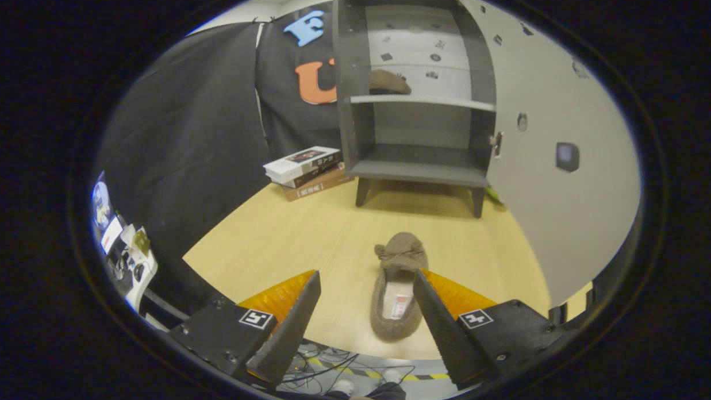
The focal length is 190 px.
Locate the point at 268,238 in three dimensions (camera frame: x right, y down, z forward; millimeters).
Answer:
(-224, 110, 437)

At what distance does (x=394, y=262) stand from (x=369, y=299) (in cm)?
8.9

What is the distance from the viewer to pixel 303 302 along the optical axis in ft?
0.33

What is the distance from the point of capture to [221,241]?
42.6 centimetres

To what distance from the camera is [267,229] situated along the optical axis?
0.47 m

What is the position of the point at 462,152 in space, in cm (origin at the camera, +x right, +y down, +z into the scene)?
(37.2, -19.8, 56.6)

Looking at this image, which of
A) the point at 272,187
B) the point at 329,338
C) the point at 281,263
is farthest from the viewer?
the point at 272,187

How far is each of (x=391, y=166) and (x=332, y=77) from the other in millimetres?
654

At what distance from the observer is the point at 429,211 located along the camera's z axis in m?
0.50

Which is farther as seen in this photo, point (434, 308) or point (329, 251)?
point (329, 251)

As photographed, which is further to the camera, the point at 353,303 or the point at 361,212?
the point at 361,212

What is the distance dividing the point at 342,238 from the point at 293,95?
0.88m

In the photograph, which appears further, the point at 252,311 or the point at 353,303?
the point at 353,303

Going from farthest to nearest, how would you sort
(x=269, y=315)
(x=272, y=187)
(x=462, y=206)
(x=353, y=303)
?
(x=272, y=187) → (x=462, y=206) → (x=353, y=303) → (x=269, y=315)

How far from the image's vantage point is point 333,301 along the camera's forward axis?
27.1 cm

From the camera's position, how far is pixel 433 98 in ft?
1.04

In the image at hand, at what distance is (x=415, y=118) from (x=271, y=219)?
624 mm

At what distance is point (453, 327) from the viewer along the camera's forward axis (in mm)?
60

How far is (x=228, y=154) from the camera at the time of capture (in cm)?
82.3

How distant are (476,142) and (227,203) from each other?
46.35 inches

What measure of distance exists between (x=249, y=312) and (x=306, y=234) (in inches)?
15.09

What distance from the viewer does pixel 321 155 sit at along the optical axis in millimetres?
642

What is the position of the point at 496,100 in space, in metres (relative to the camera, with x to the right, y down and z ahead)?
(0.321, -0.273, 0.282)
